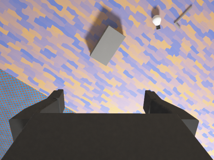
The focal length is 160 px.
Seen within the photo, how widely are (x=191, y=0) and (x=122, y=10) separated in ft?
0.62

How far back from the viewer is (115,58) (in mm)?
474

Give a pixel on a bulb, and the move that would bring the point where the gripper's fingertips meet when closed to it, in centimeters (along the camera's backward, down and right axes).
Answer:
(157, 21), offset (-24.8, -17.7, 13.6)

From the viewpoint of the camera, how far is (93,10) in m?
0.42

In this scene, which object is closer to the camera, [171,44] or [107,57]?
[107,57]

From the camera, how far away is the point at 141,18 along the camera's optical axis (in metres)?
0.44

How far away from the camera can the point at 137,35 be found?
45.3 centimetres

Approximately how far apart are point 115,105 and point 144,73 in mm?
147

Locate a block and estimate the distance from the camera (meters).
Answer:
(107, 45), 0.420 meters

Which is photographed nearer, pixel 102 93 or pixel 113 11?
pixel 113 11

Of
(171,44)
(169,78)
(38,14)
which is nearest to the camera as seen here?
(38,14)

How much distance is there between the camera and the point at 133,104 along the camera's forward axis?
1.775 feet

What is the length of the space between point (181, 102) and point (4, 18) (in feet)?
1.95

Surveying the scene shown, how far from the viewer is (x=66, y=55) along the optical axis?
46.1cm

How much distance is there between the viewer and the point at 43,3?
1.333 ft

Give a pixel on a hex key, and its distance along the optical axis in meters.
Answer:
(181, 17), 0.438 meters

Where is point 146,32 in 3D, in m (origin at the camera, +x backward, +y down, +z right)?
(-0.452, -0.135, 0.113)

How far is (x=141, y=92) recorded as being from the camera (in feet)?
1.73

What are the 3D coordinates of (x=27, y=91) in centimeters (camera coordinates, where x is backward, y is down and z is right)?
(-137.8, 10.0, -69.7)

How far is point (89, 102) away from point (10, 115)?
1.27m
